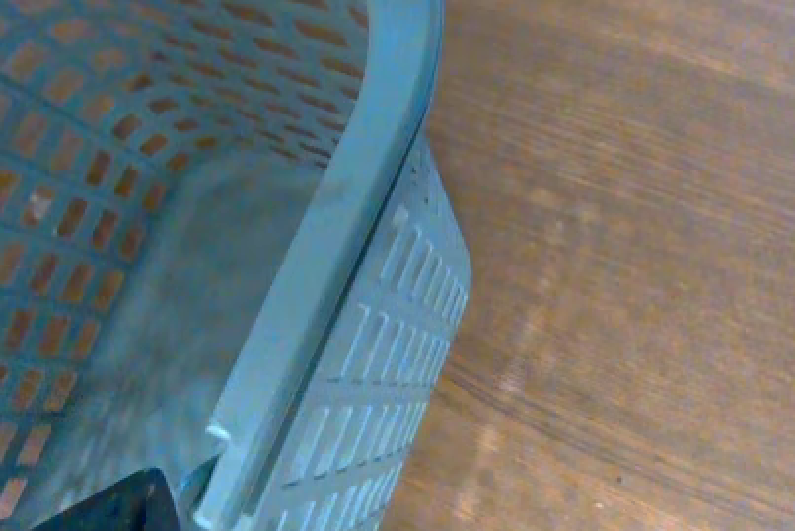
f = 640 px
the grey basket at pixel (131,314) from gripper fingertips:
42.1 centimeters.
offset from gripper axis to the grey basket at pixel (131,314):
Left: 24.9 centimeters, then down: 14.5 centimeters.
